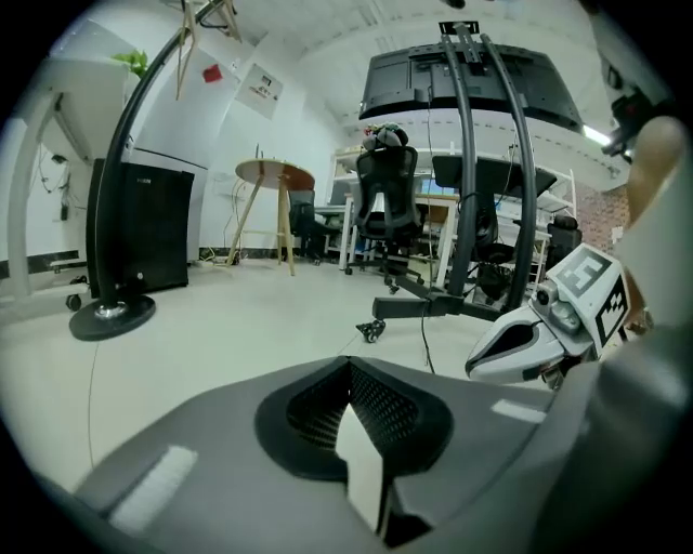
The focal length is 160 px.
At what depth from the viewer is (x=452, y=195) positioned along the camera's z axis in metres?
1.05

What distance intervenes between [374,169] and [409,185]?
324mm

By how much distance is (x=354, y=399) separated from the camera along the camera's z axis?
0.09 metres

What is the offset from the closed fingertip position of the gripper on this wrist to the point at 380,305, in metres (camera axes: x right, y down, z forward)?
(0.078, 0.015, 0.274)

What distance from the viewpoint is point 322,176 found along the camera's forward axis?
7.943 ft

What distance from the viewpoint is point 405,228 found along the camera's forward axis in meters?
1.14

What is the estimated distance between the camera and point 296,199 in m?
1.89

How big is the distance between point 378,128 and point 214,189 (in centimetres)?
142.5

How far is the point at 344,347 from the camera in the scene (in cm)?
37.0

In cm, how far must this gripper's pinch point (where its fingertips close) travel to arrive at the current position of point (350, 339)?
32.0

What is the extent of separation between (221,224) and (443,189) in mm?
2199

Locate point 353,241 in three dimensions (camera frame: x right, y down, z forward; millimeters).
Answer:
(109, -454, 2048)

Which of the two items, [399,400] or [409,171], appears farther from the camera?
[409,171]

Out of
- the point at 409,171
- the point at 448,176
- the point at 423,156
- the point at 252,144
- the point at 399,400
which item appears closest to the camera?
the point at 399,400

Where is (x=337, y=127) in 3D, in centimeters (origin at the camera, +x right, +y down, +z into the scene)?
(-14.6, -287.7, 246.5)

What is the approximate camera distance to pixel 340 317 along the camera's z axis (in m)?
0.54

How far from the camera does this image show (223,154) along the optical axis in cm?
103.9

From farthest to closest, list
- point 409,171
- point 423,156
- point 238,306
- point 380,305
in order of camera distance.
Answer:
point 423,156, point 409,171, point 238,306, point 380,305

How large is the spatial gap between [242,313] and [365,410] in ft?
1.66

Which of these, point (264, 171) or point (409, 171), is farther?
point (409, 171)

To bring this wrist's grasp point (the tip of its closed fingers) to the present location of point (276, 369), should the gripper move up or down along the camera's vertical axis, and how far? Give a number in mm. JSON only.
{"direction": "down", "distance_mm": 118}

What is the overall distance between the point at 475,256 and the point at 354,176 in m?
2.25

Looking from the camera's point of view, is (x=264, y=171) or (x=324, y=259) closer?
(x=264, y=171)

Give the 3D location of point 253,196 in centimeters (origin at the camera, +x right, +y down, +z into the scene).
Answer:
(-65.6, -58.6, 102.0)

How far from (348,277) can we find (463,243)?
0.91 metres

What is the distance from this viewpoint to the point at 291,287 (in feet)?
2.69

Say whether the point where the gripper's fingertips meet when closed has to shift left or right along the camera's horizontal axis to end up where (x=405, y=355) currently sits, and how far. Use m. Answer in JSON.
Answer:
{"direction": "right", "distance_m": 0.137}
